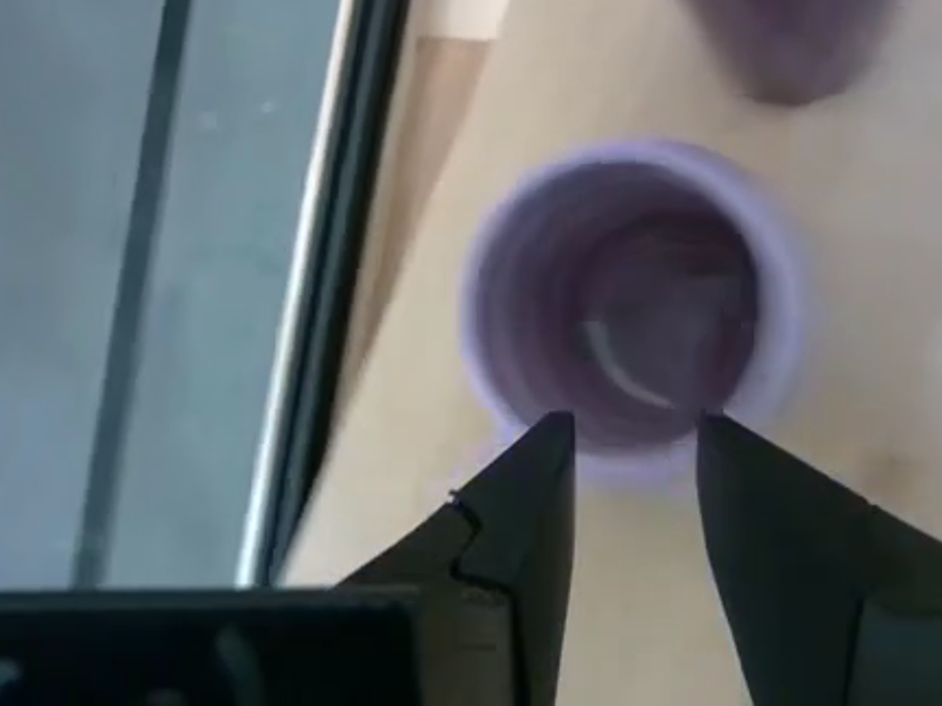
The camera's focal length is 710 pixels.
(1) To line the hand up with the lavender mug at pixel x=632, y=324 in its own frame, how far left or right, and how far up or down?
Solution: Aligning the claw with the lavender mug at pixel x=632, y=324 in the tool frame takes 0.5 in to the right and 1.5 in down.
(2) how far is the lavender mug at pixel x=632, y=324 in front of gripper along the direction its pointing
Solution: Counting only the direction the gripper points, the lavender mug at pixel x=632, y=324 is ahead of the jaw tips by 6.2 in.
